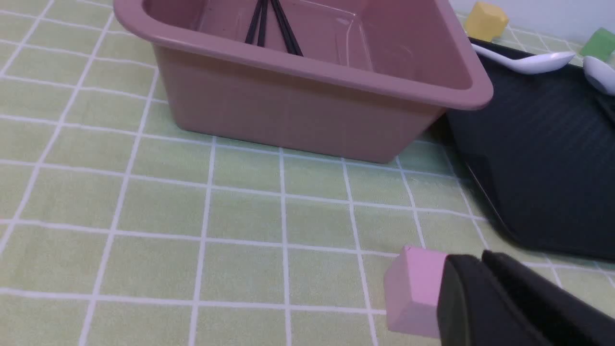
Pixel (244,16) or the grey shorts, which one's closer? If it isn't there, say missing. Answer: missing
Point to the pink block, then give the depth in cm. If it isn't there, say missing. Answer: (415,292), 21.6 cm
